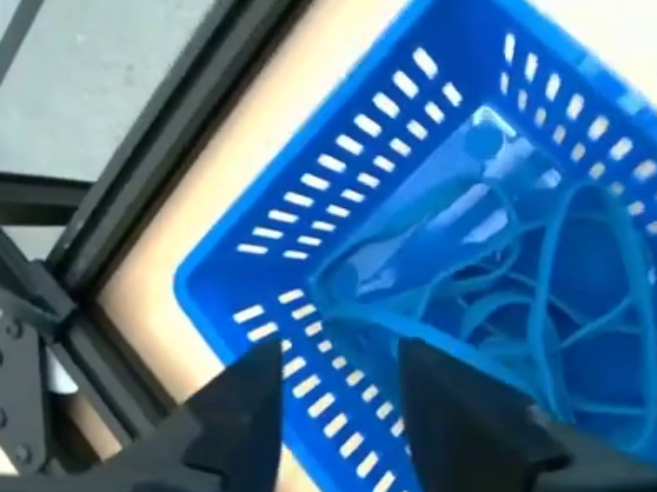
jaw tip to the blue basket located at [309, 254] distance:
8.2 cm.
